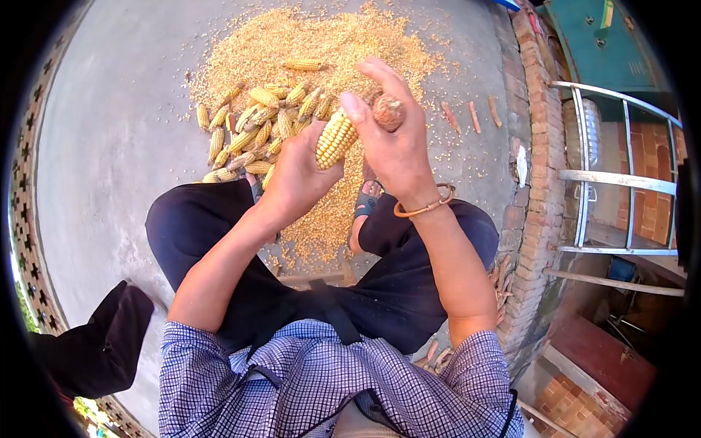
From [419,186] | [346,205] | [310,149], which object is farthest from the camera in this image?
[346,205]

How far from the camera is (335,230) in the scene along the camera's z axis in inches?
29.64

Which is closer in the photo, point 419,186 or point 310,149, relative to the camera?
point 419,186

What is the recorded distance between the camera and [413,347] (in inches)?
15.07

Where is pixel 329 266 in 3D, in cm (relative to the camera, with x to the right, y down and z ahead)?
(-7.7, 17.5, 77.5)

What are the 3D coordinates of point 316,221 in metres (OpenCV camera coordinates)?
(-0.115, 0.014, 0.738)

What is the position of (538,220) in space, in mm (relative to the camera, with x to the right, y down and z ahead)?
(879, 18, 786)

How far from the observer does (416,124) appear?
17.9cm

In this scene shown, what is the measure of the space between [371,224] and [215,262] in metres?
0.44

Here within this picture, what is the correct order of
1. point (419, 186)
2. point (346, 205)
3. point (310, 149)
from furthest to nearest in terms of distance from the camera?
point (346, 205) → point (310, 149) → point (419, 186)

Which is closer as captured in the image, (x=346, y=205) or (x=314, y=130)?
(x=314, y=130)

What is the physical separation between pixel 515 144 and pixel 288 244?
1080 mm

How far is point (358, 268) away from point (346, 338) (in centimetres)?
46.9

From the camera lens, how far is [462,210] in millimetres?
325

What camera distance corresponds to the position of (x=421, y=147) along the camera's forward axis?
0.19 meters

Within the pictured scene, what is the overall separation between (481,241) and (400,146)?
8.49 inches

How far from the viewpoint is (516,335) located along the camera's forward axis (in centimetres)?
88.9

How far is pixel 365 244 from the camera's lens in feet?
2.01

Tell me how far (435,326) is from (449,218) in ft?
0.92

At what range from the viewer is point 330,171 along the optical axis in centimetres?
24.3

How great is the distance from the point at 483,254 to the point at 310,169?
0.28m

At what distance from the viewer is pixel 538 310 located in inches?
34.78
